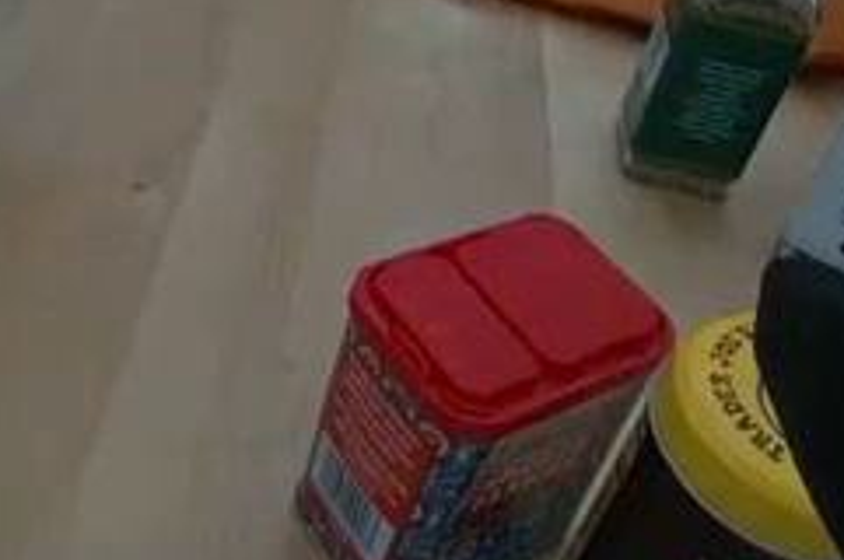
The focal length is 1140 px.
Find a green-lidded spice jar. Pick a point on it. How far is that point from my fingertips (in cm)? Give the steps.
Where the fingertips would meet: at (365, 317), depth ≈ 11.0 cm
Green-lidded spice jar: at (737, 22), depth ≈ 38.1 cm
Ahead = object depth − fingertip depth = 38.1 − 11.0 = 27.1 cm
Right of the fingertips ≈ 15.1 cm
Down from the fingertips ≈ -5.2 cm
Total distance = √(ahead² + right² + down²) = √(27.1² + 15.1² + (-5.2)²) = 31.5 cm
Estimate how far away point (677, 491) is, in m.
0.20
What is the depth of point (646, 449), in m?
0.21
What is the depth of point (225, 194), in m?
0.39
